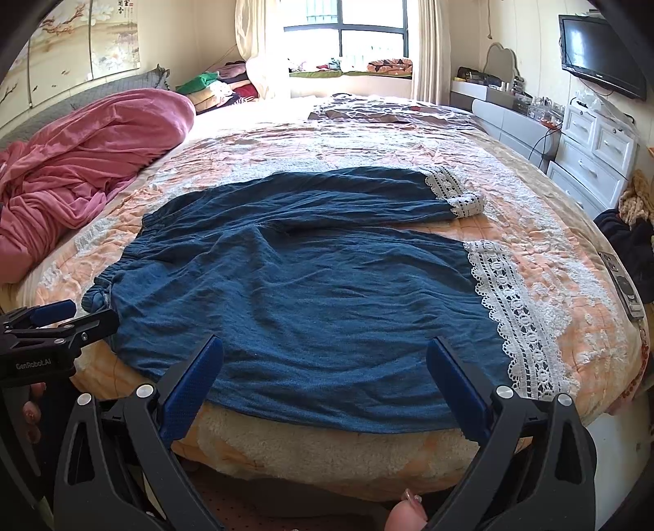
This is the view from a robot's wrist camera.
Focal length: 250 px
the camera and the point at column 222, row 405 less than 11 inches apart?
Answer: Yes
Using depth, how far is the point at column 142, row 155 from the point at column 150, row 172?
Answer: 4.1 inches
What distance is the point at column 376, row 333 from the camera at?
Answer: 7.3 inches
Which is at less depth: the point at column 507, row 381 or the point at column 150, row 172?
Answer: The point at column 507, row 381
Say the depth of the point at column 282, row 186.
Answer: 14.7 inches
Between the point at column 207, row 78 and the point at column 142, row 155, which is nearer the lens?
Answer: The point at column 142, row 155
